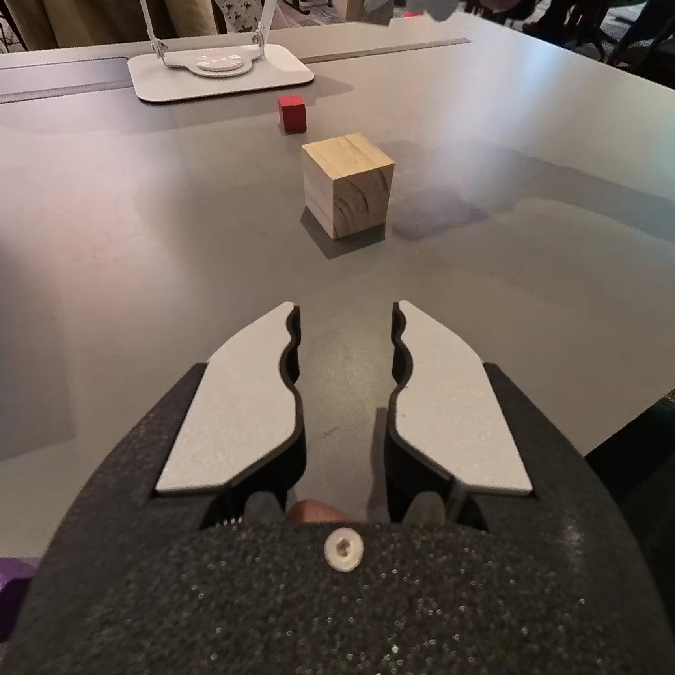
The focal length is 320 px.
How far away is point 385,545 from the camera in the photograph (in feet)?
0.165

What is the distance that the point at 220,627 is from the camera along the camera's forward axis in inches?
1.70

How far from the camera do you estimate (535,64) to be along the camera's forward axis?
1.596ft

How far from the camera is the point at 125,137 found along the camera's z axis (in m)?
0.332

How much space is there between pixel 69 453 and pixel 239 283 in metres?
0.128

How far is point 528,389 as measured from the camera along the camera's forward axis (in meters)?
0.180

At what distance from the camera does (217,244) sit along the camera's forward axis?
0.801 feet

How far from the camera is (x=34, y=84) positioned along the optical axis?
399mm

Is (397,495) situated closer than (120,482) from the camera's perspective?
No

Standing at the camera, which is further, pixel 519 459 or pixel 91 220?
pixel 91 220

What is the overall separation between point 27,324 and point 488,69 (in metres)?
0.645

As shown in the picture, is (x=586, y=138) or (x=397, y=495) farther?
(x=586, y=138)

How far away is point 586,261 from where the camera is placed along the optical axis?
0.238 metres

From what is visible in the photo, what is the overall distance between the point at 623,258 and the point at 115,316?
0.372 m

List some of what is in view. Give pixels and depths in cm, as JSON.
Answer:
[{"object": "counter", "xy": [135, 236], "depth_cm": 24.8}, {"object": "small red cube", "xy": [292, 113], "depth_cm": 33.0}, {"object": "big cube", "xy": [347, 189], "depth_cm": 21.9}]

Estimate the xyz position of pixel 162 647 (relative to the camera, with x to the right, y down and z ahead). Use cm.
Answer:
(-2.2, 3.9, 4.2)

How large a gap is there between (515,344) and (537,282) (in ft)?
0.208

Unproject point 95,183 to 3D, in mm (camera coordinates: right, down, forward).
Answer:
(-213, -138, 286)
